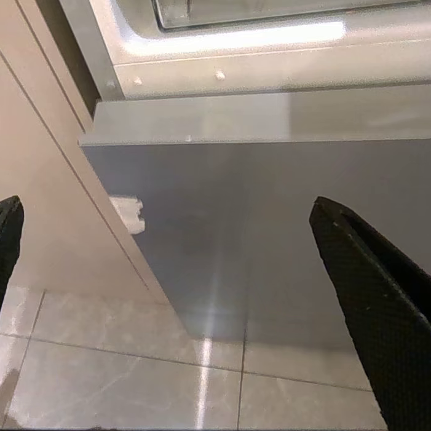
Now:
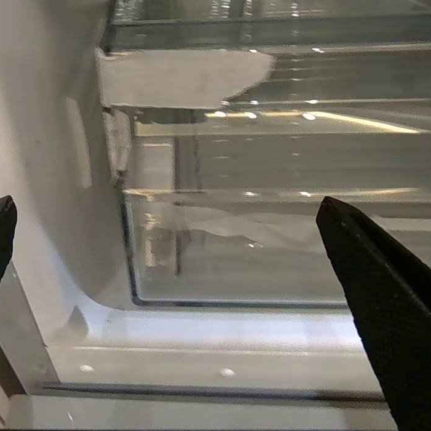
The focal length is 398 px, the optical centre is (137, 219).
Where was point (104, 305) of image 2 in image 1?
[142, 37]
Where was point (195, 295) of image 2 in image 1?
[196, 22]
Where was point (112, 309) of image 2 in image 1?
[148, 37]
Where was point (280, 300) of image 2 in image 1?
[248, 19]
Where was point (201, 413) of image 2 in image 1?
[205, 102]
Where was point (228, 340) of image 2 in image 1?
[217, 49]
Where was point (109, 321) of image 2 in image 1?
[147, 44]
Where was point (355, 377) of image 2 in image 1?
[300, 71]
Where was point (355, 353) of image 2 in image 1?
[296, 51]
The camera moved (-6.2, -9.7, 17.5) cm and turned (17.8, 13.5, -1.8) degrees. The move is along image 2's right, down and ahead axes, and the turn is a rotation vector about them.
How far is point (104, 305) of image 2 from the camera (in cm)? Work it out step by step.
Same point in image 1: (142, 37)
Lens distortion: small
Without the rotation = (142, 37) rotated by (-17.8, -13.5, 1.8) degrees = (53, 169)
Parallax in y = 169 - 305 = -136 px
Pixels from centre = 169 - 219 = -50 px
Depth = (focal length * move down - pixels from centre * move ahead) / parallax = (398 * (-9.7) - (-50) * 17.5) / (-136) = (-3860.6 - (-875)) / (-136) = -2985.6 / (-136) = 22.0 cm
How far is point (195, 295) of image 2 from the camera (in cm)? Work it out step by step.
Same point in image 1: (196, 22)
Lens distortion: small
Without the rotation = (196, 22) rotated by (-17.8, -13.5, 1.8) degrees = (104, 161)
Parallax in y = 161 - 295 = -134 px
Pixels from centre = 161 - 219 = -58 px
Depth = (focal length * move down - pixels from centre * move ahead) / parallax = (398 * (-9.7) - (-58) * 17.5) / (-134) = (-3860.6 - (-1015)) / (-134) = -2845.6 / (-134) = 21.2 cm
